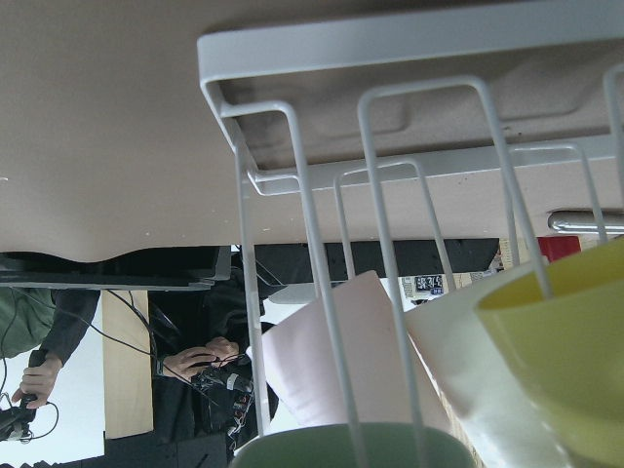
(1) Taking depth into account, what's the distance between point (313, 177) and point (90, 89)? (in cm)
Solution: 12.8cm
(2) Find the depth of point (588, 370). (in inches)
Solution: 5.1in
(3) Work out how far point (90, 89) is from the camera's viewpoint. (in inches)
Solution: 6.2in
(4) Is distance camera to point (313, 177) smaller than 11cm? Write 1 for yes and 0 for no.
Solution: 0
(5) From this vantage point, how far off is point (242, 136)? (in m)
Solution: 0.209m
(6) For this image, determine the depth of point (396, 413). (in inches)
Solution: 7.8in
